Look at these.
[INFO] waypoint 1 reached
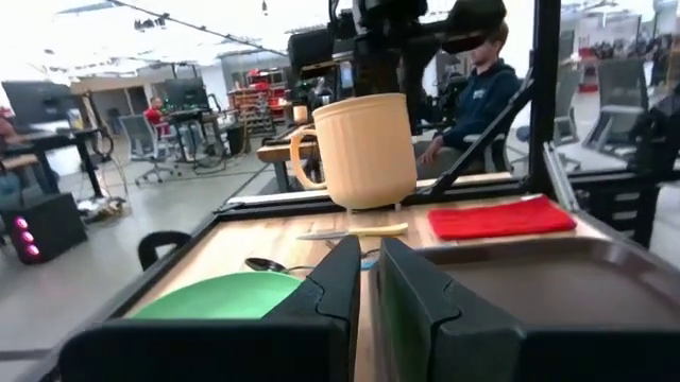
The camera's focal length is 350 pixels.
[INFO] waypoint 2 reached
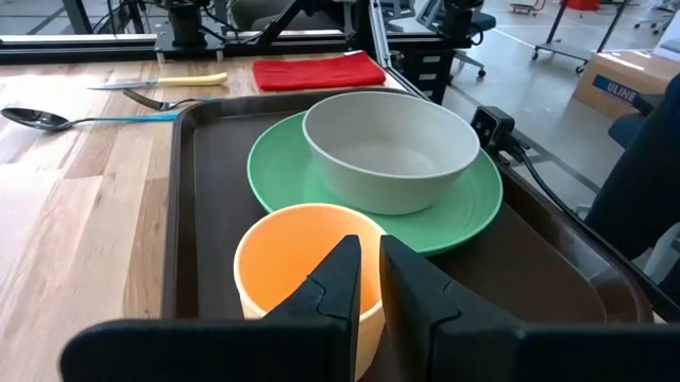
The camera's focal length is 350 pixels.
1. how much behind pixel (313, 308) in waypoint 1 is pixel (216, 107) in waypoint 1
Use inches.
Around 198.6 in, I think.
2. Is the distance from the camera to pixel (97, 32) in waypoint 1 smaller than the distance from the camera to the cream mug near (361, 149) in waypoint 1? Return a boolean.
False
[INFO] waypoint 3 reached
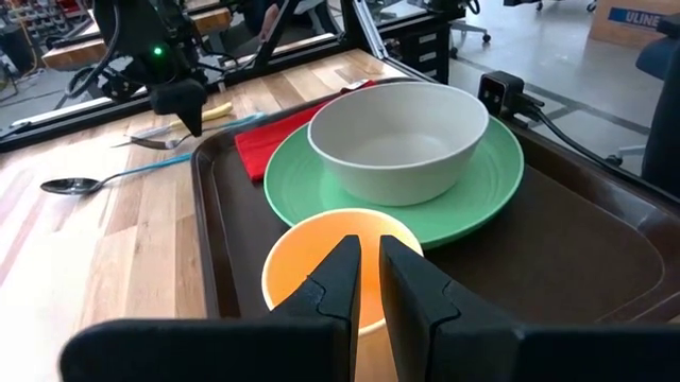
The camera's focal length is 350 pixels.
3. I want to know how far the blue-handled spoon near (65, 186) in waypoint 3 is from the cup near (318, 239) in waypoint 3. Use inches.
The distance is about 17.2 in.
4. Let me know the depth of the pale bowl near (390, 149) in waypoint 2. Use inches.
About 16.6 in.
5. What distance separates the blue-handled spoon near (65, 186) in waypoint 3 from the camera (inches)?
It's about 18.2 in away.
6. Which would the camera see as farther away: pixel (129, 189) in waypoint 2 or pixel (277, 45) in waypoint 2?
Pixel (277, 45) in waypoint 2 lies farther out.
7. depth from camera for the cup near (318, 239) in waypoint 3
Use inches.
It's 8.6 in away.
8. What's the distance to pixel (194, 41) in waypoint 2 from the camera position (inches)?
About 26.7 in.
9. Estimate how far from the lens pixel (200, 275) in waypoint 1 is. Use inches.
I'd say 22.9 in.
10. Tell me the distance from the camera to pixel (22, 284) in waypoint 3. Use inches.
13.9 in or so.
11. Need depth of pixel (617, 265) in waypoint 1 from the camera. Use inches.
Around 17.9 in.
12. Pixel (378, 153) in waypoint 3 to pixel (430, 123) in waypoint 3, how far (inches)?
Somewhere around 2.7 in.
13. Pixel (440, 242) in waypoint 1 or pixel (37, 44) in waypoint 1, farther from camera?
Pixel (37, 44) in waypoint 1 is further.
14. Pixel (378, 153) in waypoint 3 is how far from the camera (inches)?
Estimated at 16.1 in.
